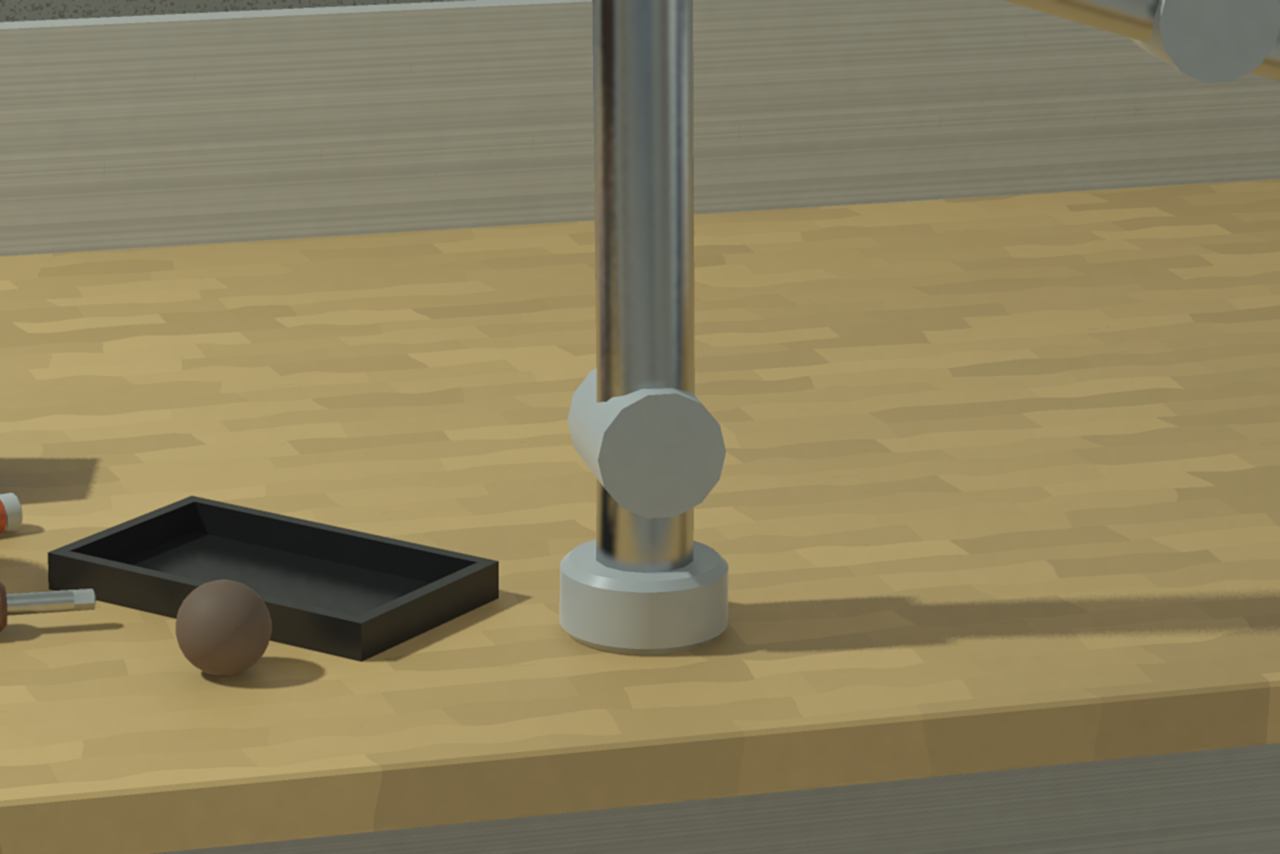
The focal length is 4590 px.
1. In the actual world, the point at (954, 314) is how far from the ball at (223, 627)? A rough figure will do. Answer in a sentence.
The direct distance between the point at (954, 314) and the ball at (223, 627) works out to 75 centimetres.
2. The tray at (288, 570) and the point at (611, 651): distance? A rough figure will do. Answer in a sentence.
The actual distance between the tray at (288, 570) and the point at (611, 651) is close to 19 centimetres.
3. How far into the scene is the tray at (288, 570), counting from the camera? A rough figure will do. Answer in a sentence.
The depth of the tray at (288, 570) is 219 centimetres.
